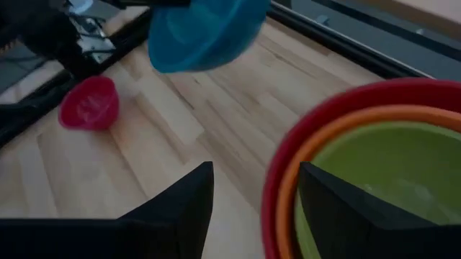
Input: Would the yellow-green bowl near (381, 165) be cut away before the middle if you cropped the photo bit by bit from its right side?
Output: yes
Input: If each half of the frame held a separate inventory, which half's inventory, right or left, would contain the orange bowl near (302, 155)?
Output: right
